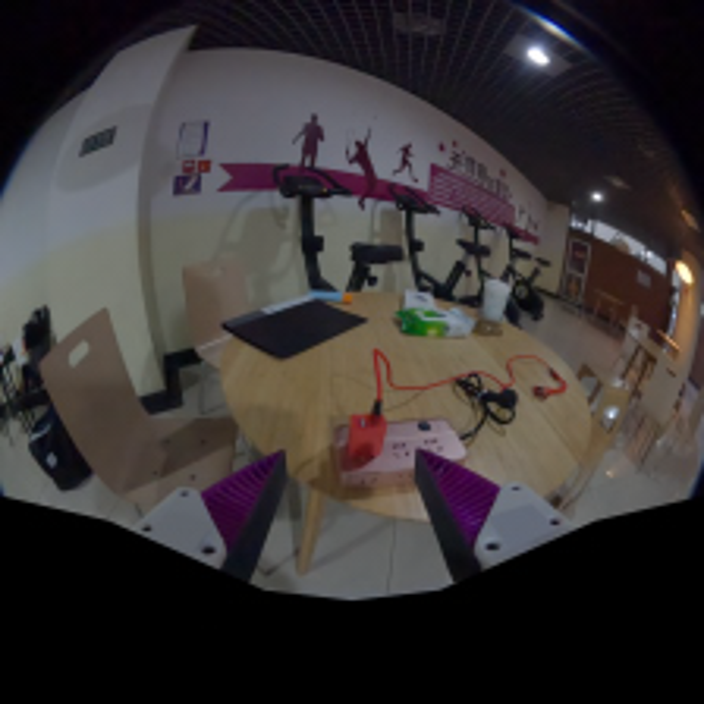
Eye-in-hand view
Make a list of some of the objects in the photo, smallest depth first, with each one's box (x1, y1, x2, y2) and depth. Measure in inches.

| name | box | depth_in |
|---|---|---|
| red charger | [346, 415, 387, 462] | 11.2 |
| pink power strip | [333, 418, 465, 487] | 12.6 |
| black power cord | [456, 374, 519, 440] | 17.2 |
| black mat | [223, 302, 365, 358] | 25.3 |
| wooden chair | [182, 255, 248, 412] | 50.4 |
| black exercise bike | [273, 163, 402, 292] | 60.2 |
| black exercise bike | [390, 185, 490, 305] | 83.8 |
| black exercise bike | [503, 223, 550, 321] | 152.2 |

